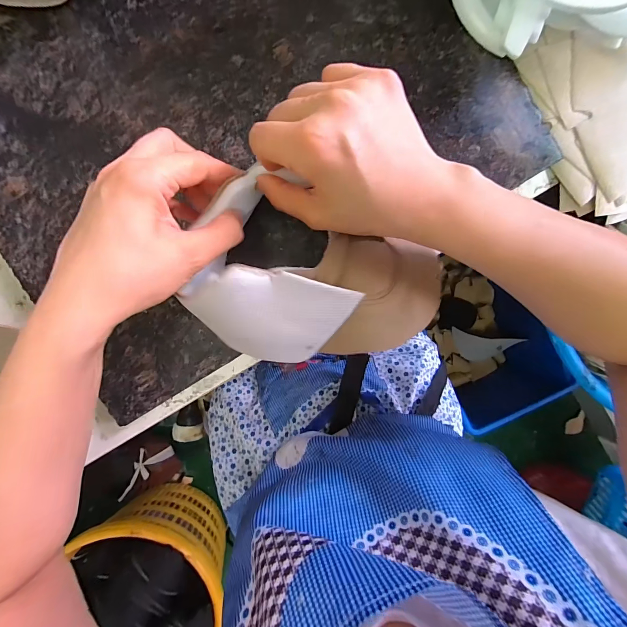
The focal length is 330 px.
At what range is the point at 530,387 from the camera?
0.848m

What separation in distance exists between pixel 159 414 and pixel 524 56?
0.507 meters

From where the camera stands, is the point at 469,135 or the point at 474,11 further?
the point at 469,135

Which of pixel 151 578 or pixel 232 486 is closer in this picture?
pixel 232 486

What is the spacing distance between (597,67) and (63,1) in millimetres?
491

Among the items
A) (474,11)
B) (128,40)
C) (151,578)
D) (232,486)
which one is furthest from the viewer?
(151,578)

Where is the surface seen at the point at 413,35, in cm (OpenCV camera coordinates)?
(9.2, -25.5, 29.8)

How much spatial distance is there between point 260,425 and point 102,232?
290 mm

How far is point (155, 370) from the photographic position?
1.008 ft

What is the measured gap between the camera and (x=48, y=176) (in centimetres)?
29.3

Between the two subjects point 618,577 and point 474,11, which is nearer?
point 618,577

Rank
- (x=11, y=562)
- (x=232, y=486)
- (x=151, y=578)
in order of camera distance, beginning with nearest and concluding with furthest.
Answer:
(x=11, y=562)
(x=232, y=486)
(x=151, y=578)

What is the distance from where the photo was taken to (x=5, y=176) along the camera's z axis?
29.2cm

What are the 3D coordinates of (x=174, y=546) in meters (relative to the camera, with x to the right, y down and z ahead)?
(-0.359, 0.601, 0.839)

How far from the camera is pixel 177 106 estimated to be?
29.4 cm

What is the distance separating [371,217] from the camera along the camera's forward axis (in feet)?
0.661

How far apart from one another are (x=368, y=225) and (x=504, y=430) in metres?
1.355

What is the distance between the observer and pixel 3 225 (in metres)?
0.293

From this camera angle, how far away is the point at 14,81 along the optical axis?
0.285 metres

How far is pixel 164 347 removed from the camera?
306 mm

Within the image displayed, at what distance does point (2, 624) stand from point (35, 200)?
31.1 centimetres

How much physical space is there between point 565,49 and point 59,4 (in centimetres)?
46.5

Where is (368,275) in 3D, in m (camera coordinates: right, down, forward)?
(0.041, -0.029, 0.242)
